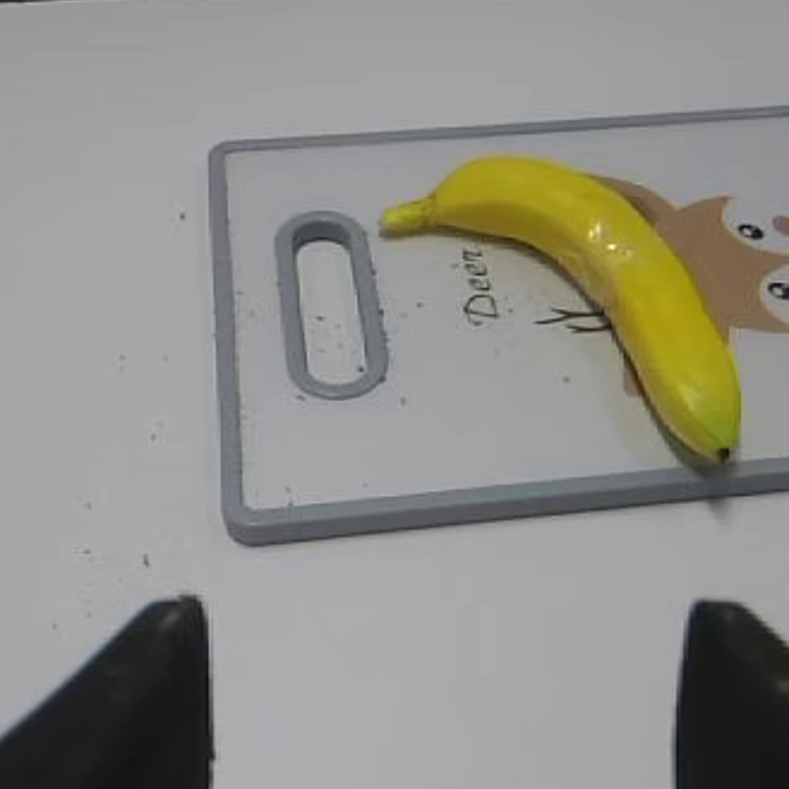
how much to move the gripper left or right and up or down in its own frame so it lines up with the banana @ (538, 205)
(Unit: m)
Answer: You'd move 0.045 m to the right and 0.038 m down.
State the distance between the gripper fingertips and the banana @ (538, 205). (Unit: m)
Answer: The banana @ (538, 205) is 0.378 m away.
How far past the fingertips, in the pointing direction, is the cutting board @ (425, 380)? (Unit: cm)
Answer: 31.9 cm ahead.
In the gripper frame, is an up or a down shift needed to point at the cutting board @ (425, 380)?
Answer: It's down in the gripper's frame.
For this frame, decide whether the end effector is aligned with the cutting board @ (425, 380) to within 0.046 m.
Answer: no
